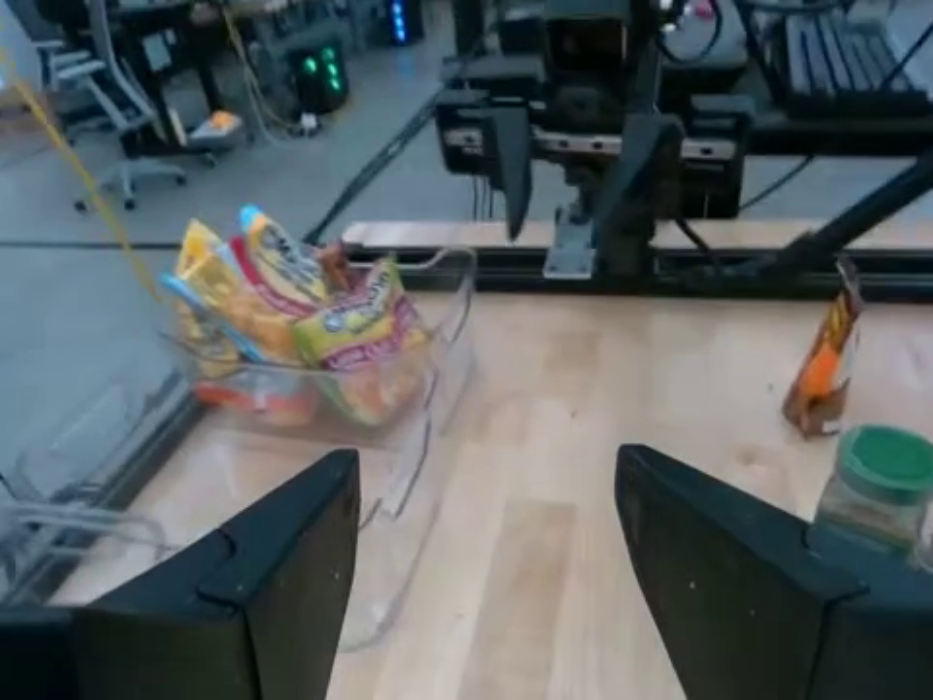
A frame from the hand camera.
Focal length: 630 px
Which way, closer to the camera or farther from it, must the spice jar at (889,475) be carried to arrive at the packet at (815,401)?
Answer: farther
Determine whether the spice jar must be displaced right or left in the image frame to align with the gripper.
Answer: left
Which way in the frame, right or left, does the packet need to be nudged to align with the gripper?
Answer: left
